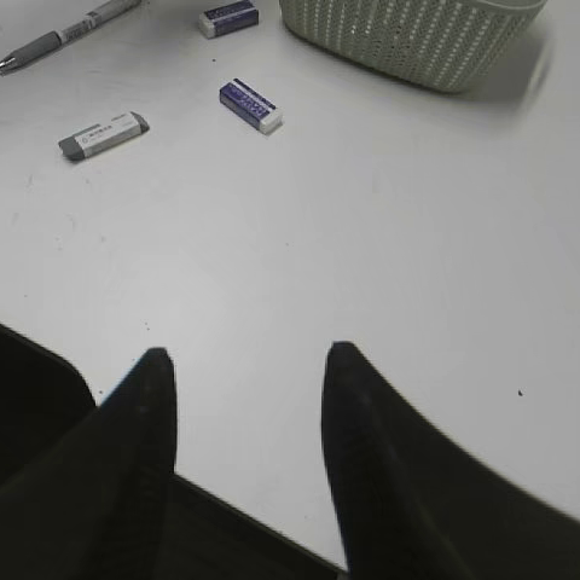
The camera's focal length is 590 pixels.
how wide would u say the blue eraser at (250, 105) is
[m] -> I'd estimate 0.022 meters.
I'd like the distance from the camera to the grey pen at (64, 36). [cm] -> Roughly 46.6 centimeters.
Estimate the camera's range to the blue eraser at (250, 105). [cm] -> About 43.9 centimeters.
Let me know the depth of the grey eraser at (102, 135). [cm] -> Estimated at 41.4 centimeters.
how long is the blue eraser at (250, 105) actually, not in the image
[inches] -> Approximately 2.1 inches.
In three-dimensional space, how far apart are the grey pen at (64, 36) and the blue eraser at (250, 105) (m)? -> Somewhere around 0.160 meters.
